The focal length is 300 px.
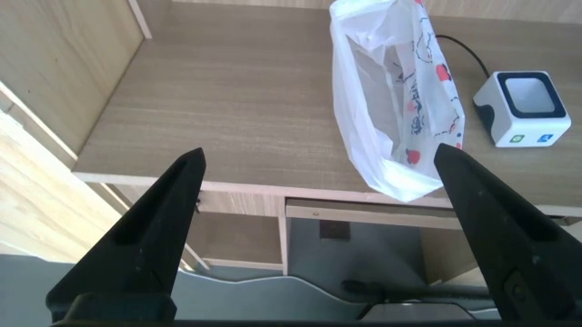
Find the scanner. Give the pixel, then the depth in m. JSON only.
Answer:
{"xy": [523, 104], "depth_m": 0.455}

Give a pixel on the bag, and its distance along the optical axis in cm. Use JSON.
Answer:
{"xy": [399, 100], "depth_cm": 52.4}

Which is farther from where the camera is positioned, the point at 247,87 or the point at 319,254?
the point at 319,254

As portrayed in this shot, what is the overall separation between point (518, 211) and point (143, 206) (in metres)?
0.112

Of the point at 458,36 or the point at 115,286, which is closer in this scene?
the point at 115,286

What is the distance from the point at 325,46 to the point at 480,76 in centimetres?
30.7

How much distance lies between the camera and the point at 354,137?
41.5 centimetres

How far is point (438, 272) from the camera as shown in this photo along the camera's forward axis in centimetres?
95.2

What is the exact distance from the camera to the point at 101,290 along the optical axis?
0.225ft

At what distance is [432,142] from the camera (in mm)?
431

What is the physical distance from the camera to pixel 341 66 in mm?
431

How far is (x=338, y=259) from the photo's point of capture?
1.067 metres

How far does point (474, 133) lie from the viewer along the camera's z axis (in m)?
0.500

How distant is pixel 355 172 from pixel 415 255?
0.783 meters

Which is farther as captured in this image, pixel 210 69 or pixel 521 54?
pixel 521 54

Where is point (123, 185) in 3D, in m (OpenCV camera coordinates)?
(-0.273, 0.026, 0.491)

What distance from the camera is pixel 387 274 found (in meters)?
1.042

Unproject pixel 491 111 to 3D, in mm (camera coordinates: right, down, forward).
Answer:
(326, -96, 481)

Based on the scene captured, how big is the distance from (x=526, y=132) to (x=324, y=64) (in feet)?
1.155
